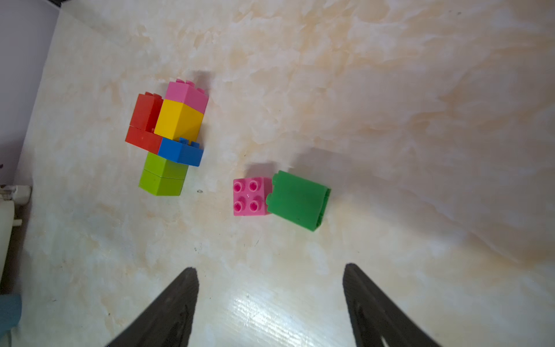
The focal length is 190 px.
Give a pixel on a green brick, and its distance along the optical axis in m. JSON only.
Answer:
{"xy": [297, 199], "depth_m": 0.144}

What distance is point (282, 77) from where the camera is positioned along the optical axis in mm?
198

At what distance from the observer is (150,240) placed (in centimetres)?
24.3

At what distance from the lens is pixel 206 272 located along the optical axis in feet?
0.67

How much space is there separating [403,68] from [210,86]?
0.644 ft

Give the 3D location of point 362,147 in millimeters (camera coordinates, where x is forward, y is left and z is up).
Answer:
(160, -76, 15)

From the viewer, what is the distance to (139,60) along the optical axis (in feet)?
0.99

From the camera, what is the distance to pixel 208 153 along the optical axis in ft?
0.73

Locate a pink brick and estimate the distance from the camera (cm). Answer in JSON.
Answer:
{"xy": [250, 197], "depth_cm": 17.4}

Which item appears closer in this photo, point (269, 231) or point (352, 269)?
point (352, 269)

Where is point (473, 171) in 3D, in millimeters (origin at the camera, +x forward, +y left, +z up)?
(131, -137, -3)

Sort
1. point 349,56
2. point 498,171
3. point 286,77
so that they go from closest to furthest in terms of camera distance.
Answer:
point 498,171, point 349,56, point 286,77

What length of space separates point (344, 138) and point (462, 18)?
0.377ft

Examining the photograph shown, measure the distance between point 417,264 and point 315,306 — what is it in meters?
0.08

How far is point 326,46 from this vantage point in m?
0.18

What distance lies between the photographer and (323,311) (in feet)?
0.51

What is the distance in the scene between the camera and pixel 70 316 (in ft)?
0.94

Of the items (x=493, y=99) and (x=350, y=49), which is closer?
(x=493, y=99)

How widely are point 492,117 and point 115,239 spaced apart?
1.348 feet
